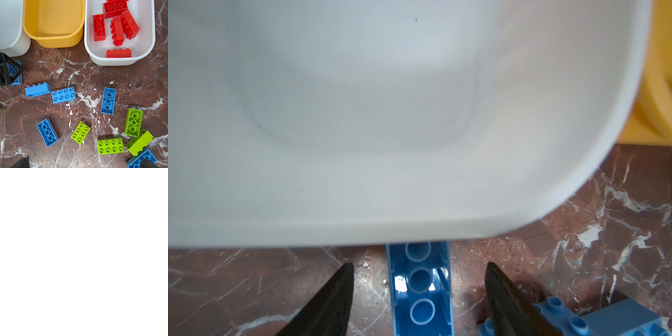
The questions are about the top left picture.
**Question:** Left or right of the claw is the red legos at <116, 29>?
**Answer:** right

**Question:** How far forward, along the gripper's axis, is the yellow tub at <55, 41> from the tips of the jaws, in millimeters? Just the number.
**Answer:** 270

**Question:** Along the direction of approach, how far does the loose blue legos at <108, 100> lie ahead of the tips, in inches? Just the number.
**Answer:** 8.1

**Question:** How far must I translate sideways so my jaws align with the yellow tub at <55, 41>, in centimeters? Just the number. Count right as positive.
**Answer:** -6.9

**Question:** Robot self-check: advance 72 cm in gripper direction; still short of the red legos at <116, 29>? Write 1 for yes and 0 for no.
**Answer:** 0

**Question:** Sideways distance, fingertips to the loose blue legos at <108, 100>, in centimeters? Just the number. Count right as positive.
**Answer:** 7.3

